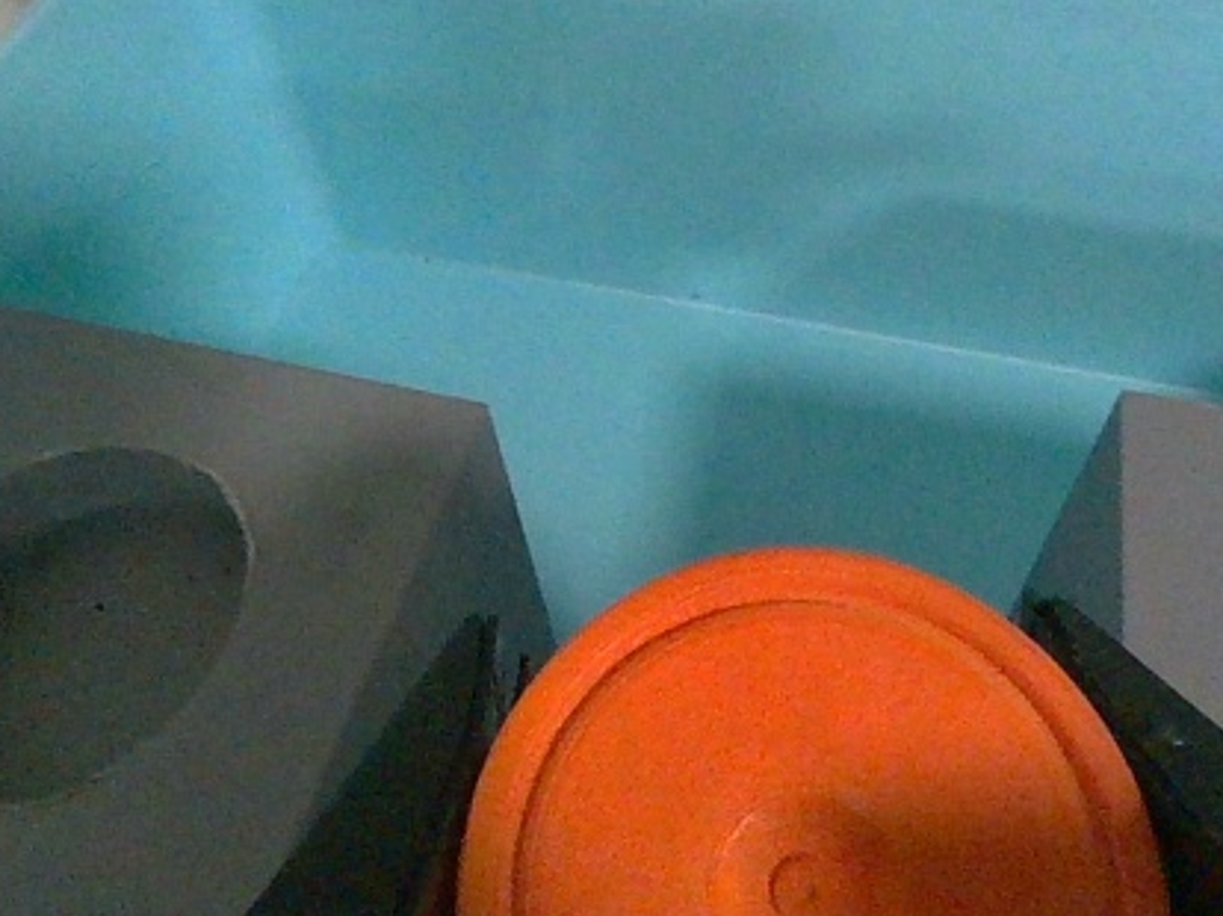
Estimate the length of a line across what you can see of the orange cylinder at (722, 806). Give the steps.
Actual size: about 4.4 cm
Opposite edges: (474, 806), (1141, 806)
Size in the image = 1141 - 474 = 667 px
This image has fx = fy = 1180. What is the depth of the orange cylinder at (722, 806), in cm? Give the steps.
Depth = focal length * actual size / size in the image = 1180 * 4.4 / 667 = 7.8 cm
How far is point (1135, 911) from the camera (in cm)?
7.4
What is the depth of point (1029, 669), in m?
0.08
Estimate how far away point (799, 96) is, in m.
0.24
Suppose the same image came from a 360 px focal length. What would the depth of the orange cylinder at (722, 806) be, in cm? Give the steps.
Depth = focal length * actual size / size in the image = 360 * 4.4 / 667 = 2.4 cm
